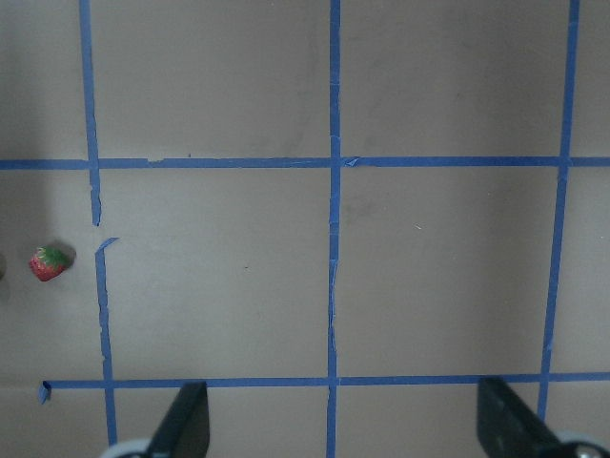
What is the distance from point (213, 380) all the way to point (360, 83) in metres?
0.352

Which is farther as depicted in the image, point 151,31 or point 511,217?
point 511,217

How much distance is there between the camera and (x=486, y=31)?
1.417ft

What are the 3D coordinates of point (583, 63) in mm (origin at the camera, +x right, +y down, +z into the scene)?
(276, -166, 439)

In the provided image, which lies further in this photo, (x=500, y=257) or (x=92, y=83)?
(x=500, y=257)

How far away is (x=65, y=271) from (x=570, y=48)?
0.561 meters

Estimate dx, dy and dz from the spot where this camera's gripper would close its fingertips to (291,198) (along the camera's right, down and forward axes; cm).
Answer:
(-2.8, -9.0, 29.6)

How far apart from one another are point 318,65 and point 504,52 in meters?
0.184

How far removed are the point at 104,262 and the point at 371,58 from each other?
1.124 ft

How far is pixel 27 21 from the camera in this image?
42.0 centimetres

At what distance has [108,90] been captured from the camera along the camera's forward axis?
1.421 feet

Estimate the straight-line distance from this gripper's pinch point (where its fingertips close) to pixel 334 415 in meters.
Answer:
0.372

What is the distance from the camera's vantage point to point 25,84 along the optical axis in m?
0.430

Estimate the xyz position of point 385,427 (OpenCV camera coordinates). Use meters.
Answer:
(0.090, 0.225, 0.504)

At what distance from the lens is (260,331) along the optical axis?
1.575ft

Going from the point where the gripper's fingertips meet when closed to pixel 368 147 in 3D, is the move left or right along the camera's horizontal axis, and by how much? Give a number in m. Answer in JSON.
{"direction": "right", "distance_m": 0.051}

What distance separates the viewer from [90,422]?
0.494m

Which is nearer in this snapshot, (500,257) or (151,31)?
(151,31)

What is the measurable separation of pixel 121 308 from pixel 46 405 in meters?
0.145

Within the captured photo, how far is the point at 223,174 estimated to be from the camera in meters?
0.450

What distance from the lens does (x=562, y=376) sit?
49.8cm

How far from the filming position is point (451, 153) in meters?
0.452

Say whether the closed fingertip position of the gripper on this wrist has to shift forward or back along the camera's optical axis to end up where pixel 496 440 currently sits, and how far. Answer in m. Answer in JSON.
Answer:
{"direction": "back", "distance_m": 0.030}

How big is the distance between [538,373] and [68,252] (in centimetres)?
52.8

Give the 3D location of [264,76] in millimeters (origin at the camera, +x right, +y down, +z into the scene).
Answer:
(-41, -151, 435)
